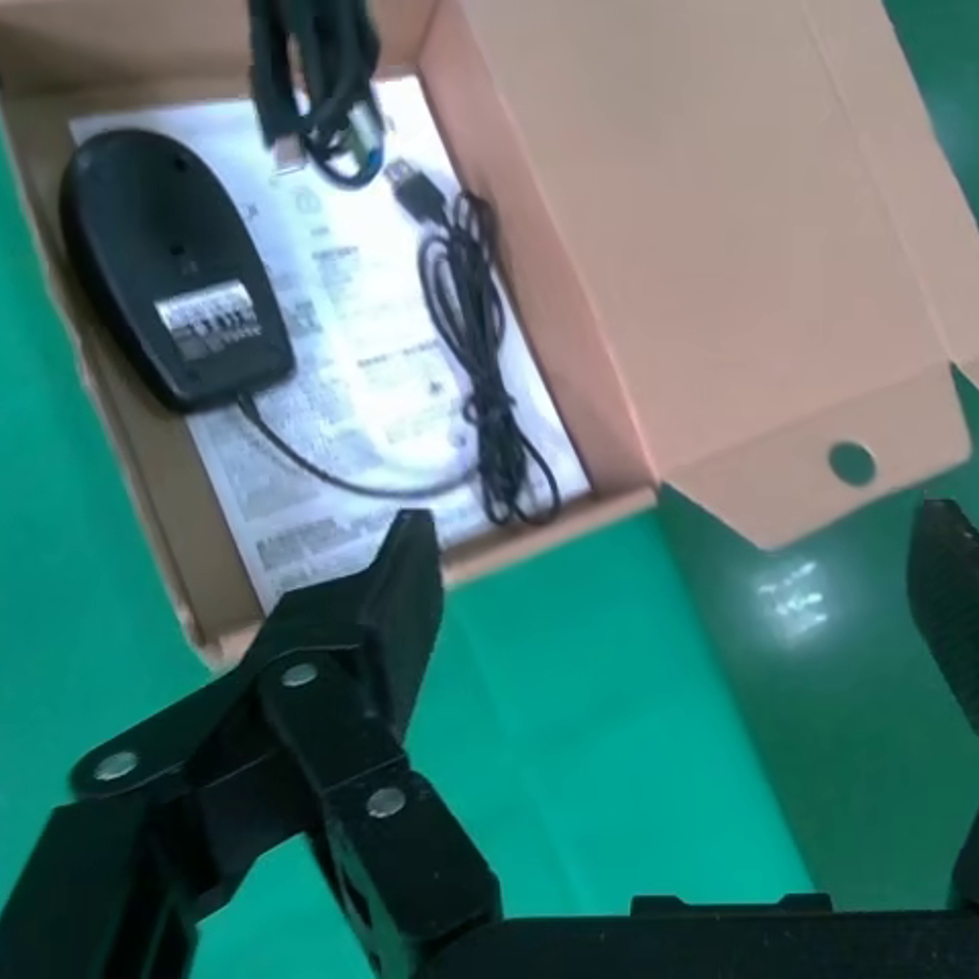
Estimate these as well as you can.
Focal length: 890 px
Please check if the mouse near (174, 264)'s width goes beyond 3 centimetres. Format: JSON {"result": true}
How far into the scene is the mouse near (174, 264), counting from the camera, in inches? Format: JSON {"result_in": 12.8}
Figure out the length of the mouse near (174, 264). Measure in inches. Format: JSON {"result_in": 4.2}
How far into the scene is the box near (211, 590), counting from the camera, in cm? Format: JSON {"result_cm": 33.5}
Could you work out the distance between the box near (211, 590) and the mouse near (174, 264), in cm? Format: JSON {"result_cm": 12.2}
